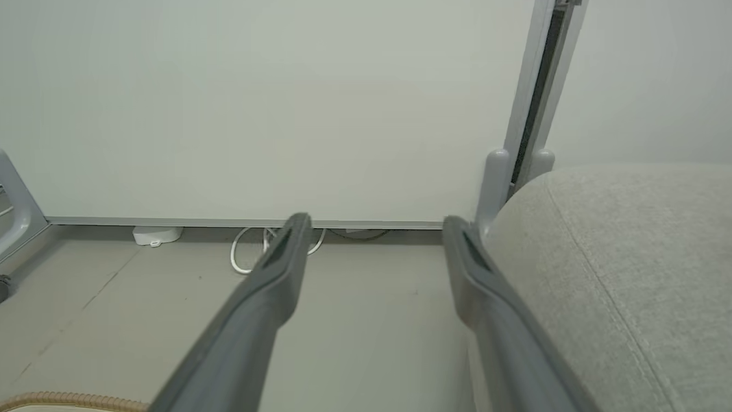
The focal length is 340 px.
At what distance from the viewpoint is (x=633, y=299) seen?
18.5 cm

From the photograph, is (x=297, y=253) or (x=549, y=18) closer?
(x=297, y=253)

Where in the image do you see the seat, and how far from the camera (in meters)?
(628, 271), 0.201 meters

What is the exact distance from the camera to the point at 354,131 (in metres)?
0.586

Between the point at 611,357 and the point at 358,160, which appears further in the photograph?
the point at 358,160

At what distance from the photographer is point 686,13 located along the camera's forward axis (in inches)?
17.76

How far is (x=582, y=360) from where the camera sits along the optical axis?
0.607 ft

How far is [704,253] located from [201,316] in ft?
2.200

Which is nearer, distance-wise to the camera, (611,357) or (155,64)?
(611,357)

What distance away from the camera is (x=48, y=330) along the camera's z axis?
580mm

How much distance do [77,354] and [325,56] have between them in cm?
62.4

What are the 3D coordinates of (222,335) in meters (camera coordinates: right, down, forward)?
(-0.028, 0.026, 0.067)

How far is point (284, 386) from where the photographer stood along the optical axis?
1.628 ft

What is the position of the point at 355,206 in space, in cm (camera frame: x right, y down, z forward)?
(-2.2, 0.0, 67.3)

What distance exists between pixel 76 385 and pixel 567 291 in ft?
2.204

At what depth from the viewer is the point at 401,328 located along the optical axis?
1.881 feet

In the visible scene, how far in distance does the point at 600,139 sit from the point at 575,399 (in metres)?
0.657

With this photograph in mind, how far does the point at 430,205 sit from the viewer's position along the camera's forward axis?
26.19 inches
